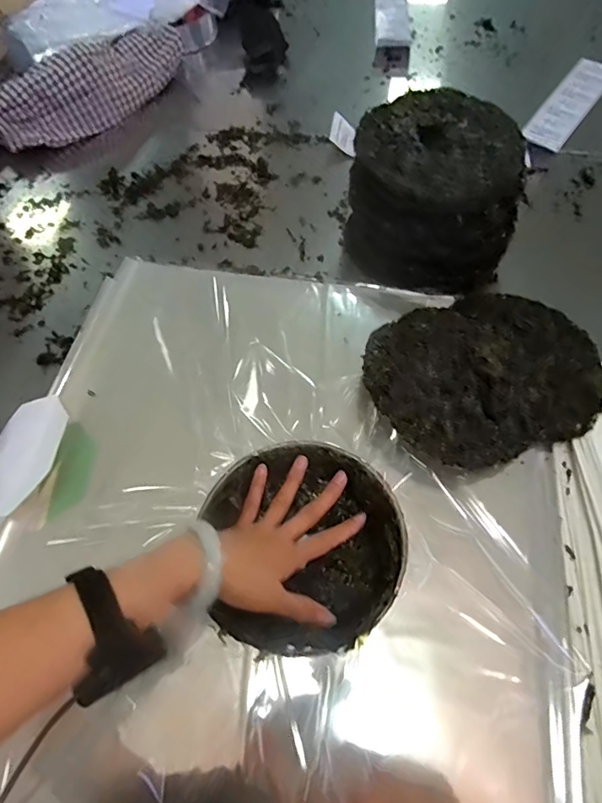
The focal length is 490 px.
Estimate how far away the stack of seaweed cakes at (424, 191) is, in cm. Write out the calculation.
Edges: (437, 87), (437, 293)
True size ≈ 27.1 cm
Size in the image = 293 − 87 = 206 px
Depth = focal length × true size / size in the image = 490 × 27.1 / 206 = 64.5 cm
